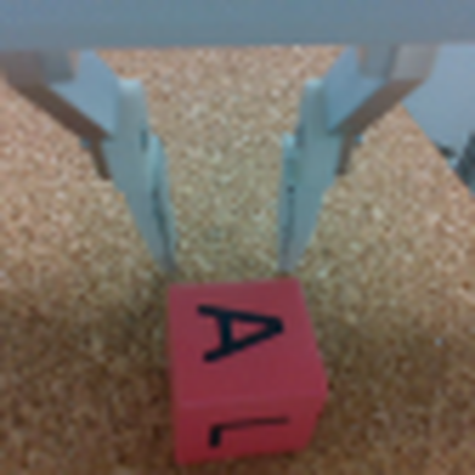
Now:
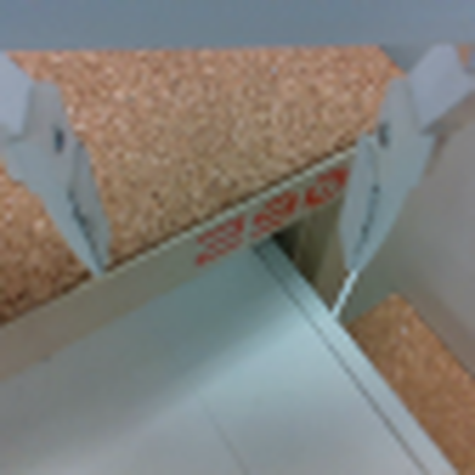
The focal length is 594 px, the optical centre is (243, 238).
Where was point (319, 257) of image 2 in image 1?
out of view
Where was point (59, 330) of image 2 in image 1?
out of view
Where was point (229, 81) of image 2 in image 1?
[377, 346]
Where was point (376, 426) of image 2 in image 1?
out of view
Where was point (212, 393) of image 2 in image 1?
out of view
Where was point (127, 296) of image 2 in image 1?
out of view
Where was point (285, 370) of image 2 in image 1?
out of view
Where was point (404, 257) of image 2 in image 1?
out of view
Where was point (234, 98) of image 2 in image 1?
[381, 374]
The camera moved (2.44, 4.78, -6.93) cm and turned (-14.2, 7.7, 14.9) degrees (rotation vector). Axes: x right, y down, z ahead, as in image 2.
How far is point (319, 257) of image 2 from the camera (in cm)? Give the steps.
Same point in image 1: out of view, so can't triangulate
Estimated depth ~ 35.7 cm
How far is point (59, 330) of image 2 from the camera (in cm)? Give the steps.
Same point in image 1: out of view, so can't triangulate
Estimated depth ~ 23.1 cm
